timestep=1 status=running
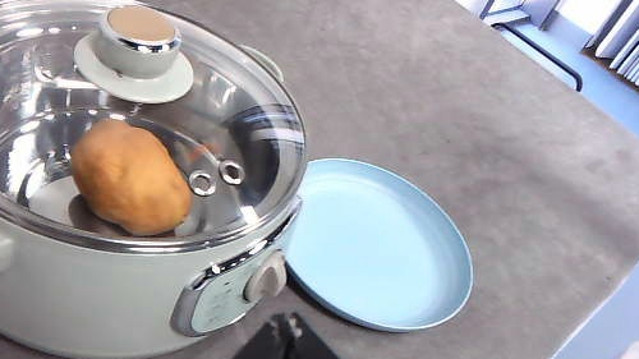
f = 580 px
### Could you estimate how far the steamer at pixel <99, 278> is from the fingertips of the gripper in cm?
20.5 cm.

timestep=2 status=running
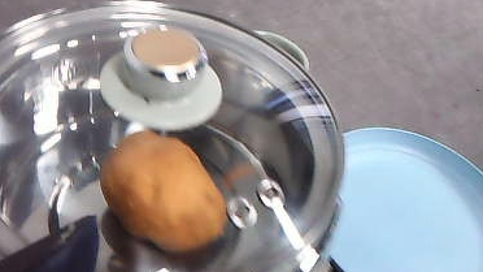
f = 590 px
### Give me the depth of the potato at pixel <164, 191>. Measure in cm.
38.3 cm.

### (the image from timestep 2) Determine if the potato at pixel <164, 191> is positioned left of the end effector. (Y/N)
Y.

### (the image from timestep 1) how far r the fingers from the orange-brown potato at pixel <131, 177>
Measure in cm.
27.8 cm.

